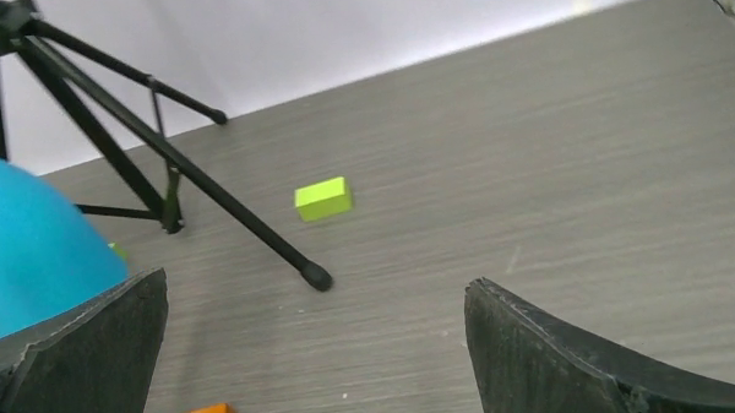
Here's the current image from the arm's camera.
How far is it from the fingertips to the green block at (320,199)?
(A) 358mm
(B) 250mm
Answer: (A) 358mm
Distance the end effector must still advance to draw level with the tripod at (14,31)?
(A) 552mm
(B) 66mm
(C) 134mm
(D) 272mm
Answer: (D) 272mm
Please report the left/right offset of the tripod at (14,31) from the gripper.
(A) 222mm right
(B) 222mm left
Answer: (B) 222mm left
